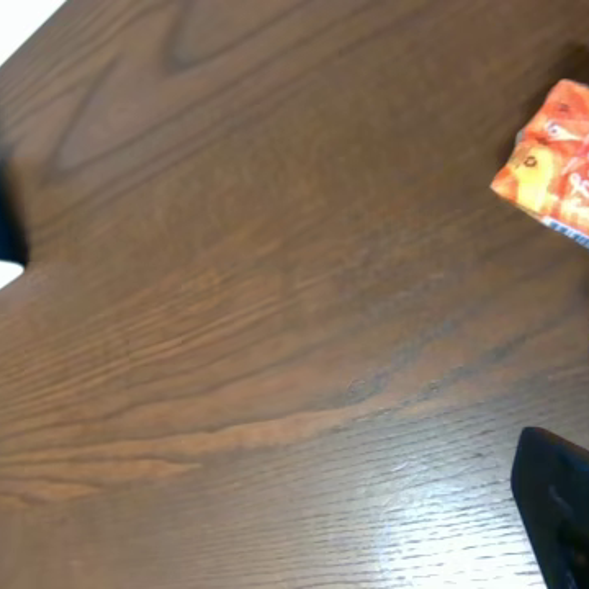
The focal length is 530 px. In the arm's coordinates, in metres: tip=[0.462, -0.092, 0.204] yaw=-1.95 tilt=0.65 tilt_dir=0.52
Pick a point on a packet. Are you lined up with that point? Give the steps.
Packet: at (552, 179)
Going straight down, the gripper lands at: (438, 345)
Offset right in the picture ≈ 0.049 m
Offset up in the picture ≈ 0.077 m
Picture right, in the arm's axes = (cos(yaw), sin(yaw)) = (cos(-1.95), sin(-1.95)) = (-0.370, -0.929)
Picture up, in the arm's axes = (-sin(yaw), cos(yaw)) = (0.929, -0.370)
Move = offset right × picture right + offset up × picture up = 0.049 × (-0.370, -0.929) + 0.077 × (0.929, -0.370) = (0.053, -0.074) m
Goal = tip + move = (0.462, -0.092) + (0.053, -0.074) = (0.515, -0.166) m
Distance to move = √(0.053² + (-0.074)²) = 0.091 m
Lined up (within 0.02 m)? 0.091 ≥ 0.02, so no
